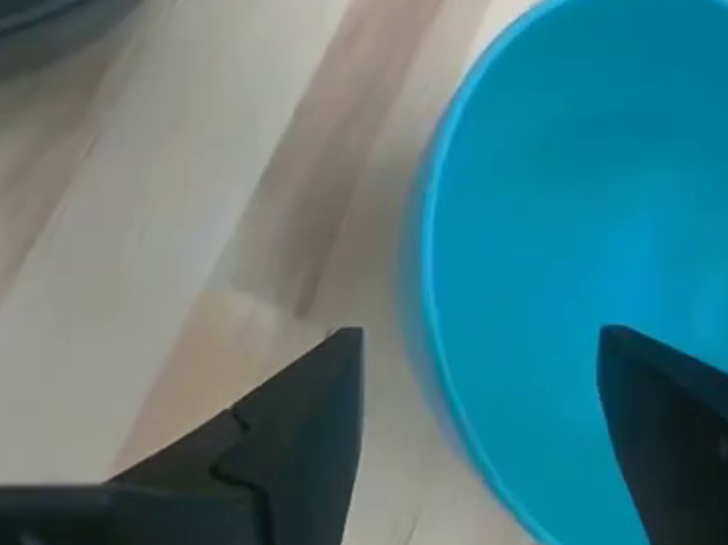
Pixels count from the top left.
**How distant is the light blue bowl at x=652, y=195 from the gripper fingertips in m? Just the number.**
0.121

